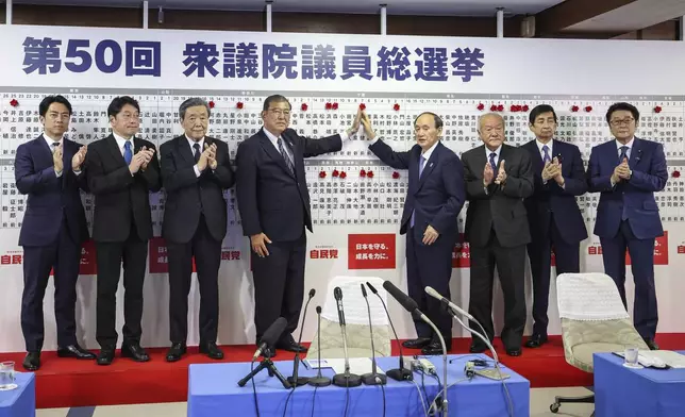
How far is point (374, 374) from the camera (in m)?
2.555
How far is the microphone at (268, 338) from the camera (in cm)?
235.2
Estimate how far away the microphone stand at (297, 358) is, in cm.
253.9
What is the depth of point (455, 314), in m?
2.328
